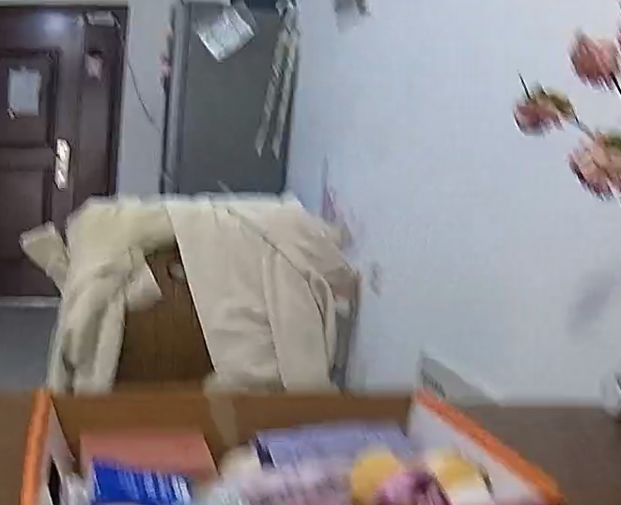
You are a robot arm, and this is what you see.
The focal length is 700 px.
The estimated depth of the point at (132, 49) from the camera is 4509 mm.
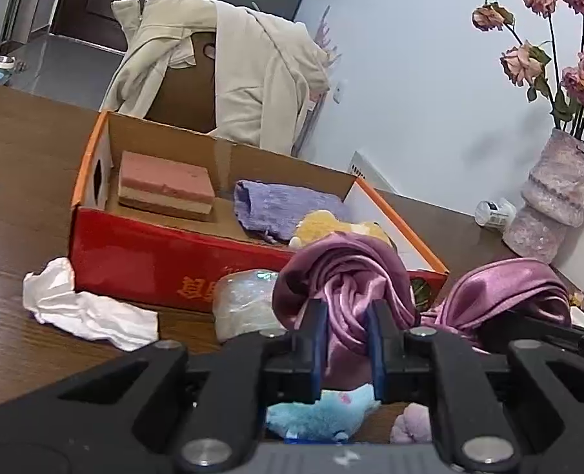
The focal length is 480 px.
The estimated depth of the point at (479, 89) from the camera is 1134 mm.
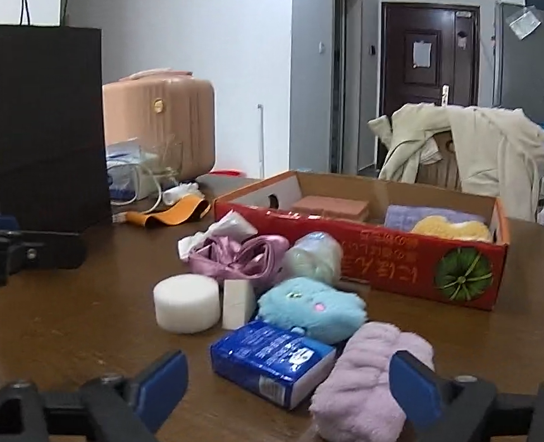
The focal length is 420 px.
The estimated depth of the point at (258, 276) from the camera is 354 mm.
